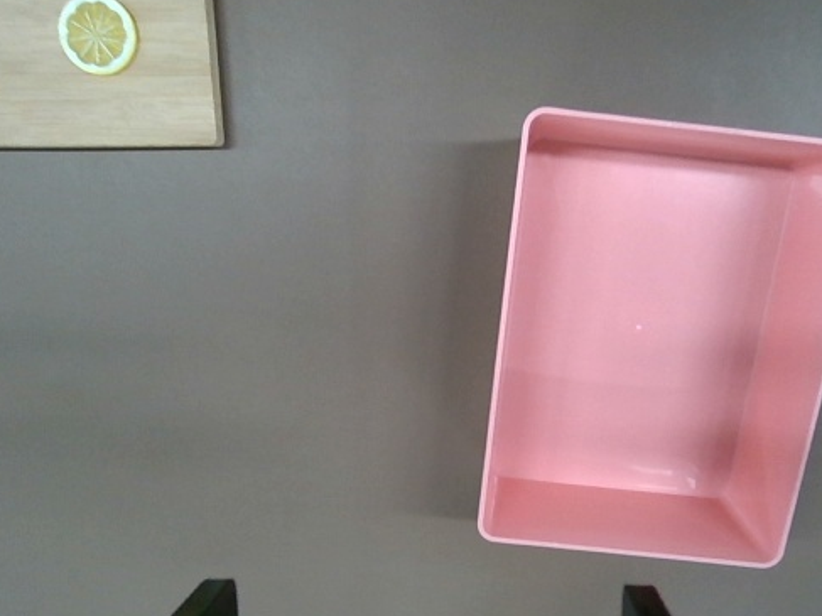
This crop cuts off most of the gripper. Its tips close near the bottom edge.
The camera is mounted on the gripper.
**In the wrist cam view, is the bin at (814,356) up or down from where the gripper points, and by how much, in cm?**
2.4 centimetres up in the tool frame.

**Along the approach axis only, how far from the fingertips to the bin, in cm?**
Roughly 32.4 centimetres.

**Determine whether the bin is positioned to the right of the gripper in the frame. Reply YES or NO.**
YES

